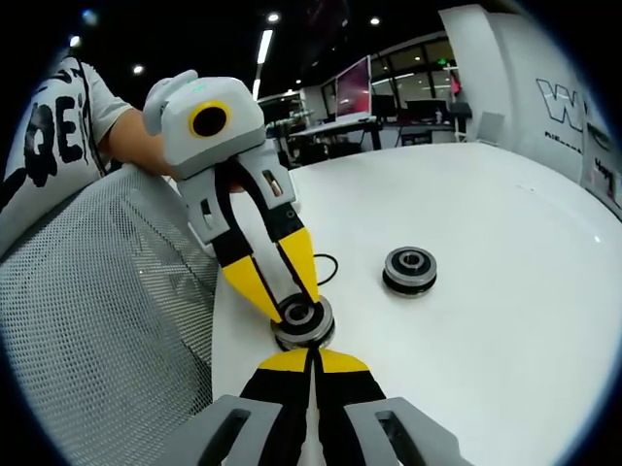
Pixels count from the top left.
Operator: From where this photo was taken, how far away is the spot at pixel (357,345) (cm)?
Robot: 11.9
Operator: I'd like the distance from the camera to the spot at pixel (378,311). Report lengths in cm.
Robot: 13.6
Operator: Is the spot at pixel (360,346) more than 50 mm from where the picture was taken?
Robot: yep
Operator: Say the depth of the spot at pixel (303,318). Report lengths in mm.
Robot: 122
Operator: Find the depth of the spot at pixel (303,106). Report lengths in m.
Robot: 3.926
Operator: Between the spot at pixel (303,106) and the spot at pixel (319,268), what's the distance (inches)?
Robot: 195.6
